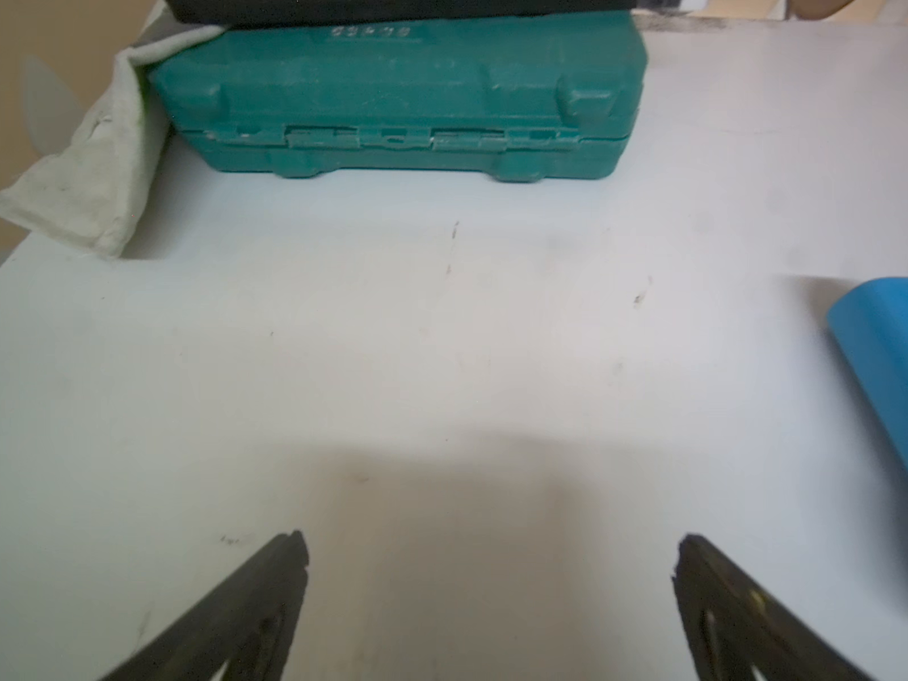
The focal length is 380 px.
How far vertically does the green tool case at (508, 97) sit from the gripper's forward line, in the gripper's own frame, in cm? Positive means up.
+10.3
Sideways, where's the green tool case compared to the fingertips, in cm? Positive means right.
+0.9
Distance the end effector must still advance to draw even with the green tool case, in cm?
14.3
